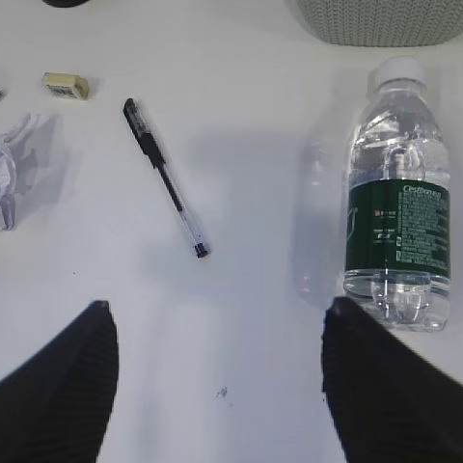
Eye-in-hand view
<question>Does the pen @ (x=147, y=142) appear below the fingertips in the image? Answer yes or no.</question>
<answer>No.</answer>
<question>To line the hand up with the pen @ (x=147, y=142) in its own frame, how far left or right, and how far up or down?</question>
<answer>It's 5.1 cm left and 3.3 cm down in the gripper's frame.</answer>
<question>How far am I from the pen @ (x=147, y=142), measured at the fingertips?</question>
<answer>Around 28.3 cm to the pen @ (x=147, y=142).</answer>
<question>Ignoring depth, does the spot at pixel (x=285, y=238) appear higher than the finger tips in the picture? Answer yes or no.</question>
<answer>Yes.</answer>
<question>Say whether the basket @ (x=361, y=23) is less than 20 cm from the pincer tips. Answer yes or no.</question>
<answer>No</answer>
